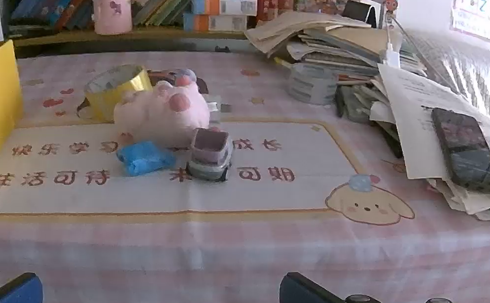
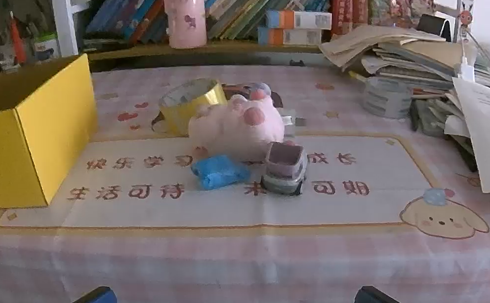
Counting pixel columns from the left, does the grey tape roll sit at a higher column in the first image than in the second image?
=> no
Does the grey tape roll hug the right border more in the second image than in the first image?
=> yes
